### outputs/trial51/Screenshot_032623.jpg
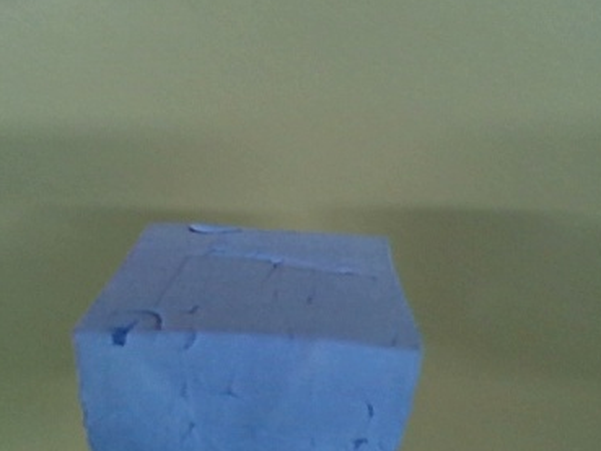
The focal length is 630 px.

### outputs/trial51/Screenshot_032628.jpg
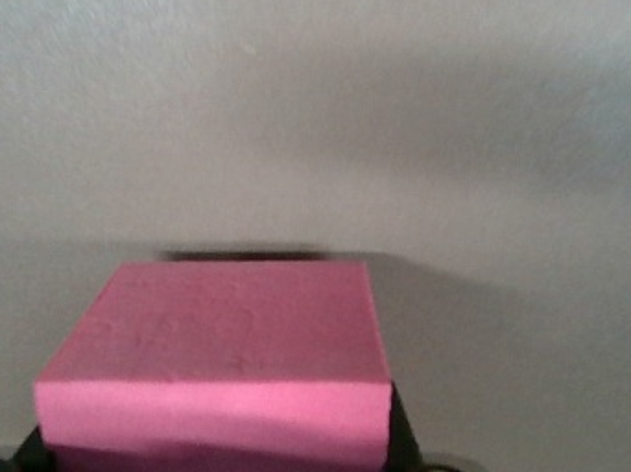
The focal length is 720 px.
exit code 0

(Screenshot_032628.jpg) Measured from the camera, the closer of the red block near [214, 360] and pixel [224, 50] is the red block near [214, 360].
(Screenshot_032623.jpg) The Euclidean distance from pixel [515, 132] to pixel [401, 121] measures 4.5 centimeters.
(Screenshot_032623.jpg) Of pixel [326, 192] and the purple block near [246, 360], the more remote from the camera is pixel [326, 192].
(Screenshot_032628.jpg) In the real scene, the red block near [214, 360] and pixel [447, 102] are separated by 9.4 centimeters, point to point.
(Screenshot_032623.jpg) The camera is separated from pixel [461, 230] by 26.6 centimeters.
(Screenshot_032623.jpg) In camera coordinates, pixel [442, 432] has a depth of 29.9 centimeters.
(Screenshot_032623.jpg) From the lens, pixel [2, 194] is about 27.4 centimeters away.
